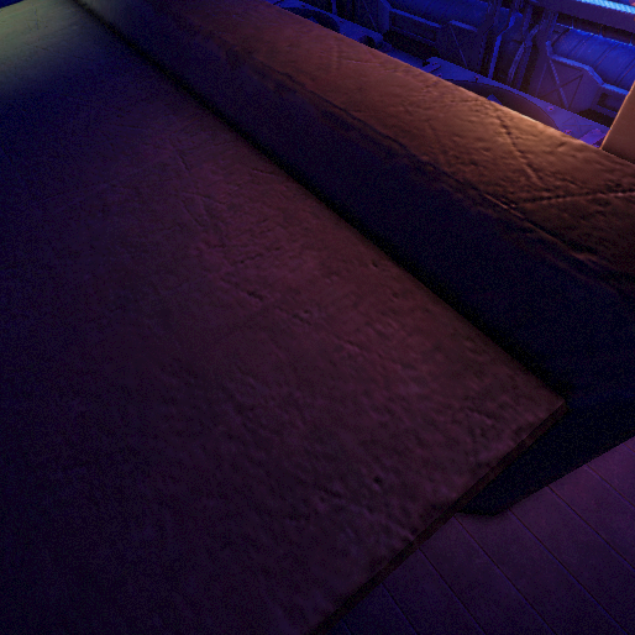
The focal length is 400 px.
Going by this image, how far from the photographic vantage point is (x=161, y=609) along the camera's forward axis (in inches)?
56.9

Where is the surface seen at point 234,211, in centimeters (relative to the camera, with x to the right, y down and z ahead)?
(-56, -70, 268)

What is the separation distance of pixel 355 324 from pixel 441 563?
10.6ft

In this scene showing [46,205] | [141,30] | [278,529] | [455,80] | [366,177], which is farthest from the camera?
[455,80]

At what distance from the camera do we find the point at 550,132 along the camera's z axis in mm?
2144

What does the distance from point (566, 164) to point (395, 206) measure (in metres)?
0.85

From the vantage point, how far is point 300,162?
274 cm

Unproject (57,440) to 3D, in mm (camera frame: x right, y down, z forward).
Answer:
(-1247, 593, 1888)

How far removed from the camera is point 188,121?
342 cm

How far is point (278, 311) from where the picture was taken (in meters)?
2.16

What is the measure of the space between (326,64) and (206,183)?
1199 mm

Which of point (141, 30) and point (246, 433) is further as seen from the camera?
point (141, 30)

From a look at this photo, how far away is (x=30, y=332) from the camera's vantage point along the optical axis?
2.29 metres

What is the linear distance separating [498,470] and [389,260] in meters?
1.22

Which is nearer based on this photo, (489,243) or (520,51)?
(489,243)

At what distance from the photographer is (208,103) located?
137 inches

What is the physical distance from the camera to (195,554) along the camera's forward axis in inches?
60.5

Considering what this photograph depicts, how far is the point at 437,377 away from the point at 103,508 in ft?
5.21

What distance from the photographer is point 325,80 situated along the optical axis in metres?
2.75

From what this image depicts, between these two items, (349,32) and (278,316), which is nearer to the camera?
(278,316)

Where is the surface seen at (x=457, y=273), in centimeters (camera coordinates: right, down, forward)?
(71, -22, 201)

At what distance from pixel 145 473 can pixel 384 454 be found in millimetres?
1064

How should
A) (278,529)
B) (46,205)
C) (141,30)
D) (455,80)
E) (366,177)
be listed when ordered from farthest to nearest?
(455,80), (141,30), (46,205), (366,177), (278,529)
